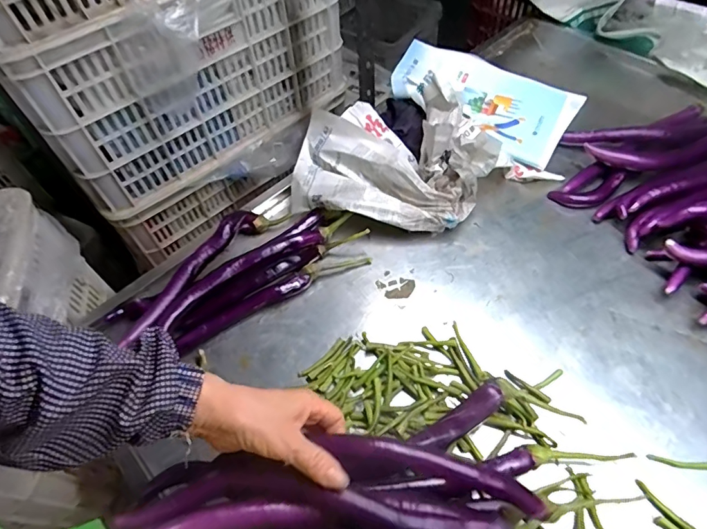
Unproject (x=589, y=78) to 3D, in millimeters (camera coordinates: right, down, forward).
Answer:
(464, -368, 883)

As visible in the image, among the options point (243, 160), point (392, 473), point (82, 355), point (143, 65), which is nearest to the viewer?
point (82, 355)

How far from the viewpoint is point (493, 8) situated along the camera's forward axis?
1.074 meters

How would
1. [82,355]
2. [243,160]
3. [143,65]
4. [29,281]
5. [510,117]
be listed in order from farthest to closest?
[243,160] → [510,117] → [143,65] → [29,281] → [82,355]

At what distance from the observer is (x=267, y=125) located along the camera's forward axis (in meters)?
0.974

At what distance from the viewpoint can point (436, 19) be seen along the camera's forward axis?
2.185m

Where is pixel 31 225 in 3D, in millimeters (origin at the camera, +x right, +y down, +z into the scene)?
(-449, -55, 625)

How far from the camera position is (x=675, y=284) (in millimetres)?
568

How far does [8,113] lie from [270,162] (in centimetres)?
186.8

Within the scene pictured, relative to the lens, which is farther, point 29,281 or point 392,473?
point 29,281

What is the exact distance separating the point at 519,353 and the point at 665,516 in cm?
21.0

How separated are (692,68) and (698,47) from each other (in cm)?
3.8

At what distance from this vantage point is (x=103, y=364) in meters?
0.340

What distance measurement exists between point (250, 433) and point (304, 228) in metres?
0.370

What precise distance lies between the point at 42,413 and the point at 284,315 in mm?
331

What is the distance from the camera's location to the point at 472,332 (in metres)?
0.583

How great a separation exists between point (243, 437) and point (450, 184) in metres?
0.453

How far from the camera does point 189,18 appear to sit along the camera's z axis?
64.3 centimetres

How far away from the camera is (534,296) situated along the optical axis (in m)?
0.608

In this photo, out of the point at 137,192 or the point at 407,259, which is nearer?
the point at 407,259

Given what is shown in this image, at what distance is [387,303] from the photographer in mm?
620

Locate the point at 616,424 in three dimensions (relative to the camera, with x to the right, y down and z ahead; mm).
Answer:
(298, 181, 507)

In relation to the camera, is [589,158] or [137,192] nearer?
[589,158]
